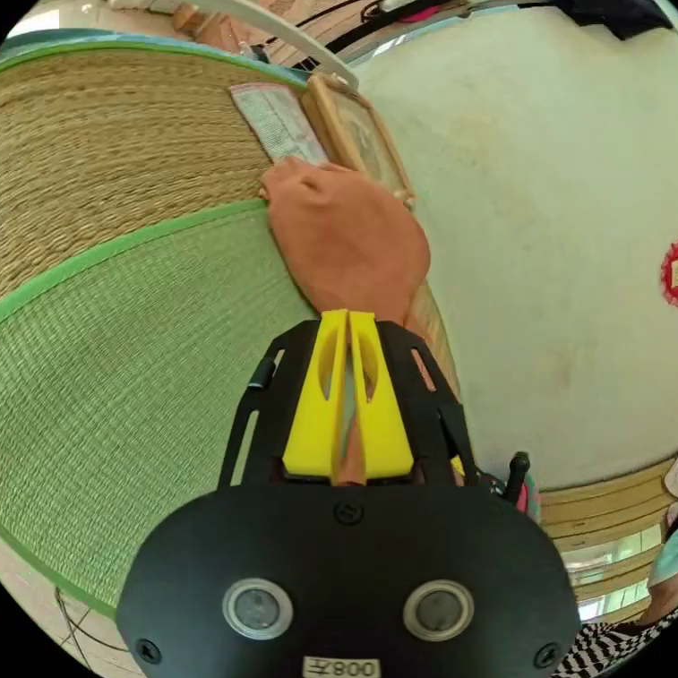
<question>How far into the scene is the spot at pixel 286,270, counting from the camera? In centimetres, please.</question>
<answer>It's about 34.6 cm away.</answer>
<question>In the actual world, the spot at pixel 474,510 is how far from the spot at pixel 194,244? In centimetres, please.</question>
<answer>Just about 30.0 cm.</answer>
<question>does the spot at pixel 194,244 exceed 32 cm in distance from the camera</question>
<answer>no</answer>
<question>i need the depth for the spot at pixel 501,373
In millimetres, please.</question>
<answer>The spot at pixel 501,373 sits about 982 mm away.</answer>
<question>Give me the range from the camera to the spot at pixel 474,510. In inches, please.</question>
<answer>1.8 in from the camera.</answer>
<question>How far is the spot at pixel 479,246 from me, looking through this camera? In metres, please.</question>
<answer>I'd say 0.772 m.</answer>
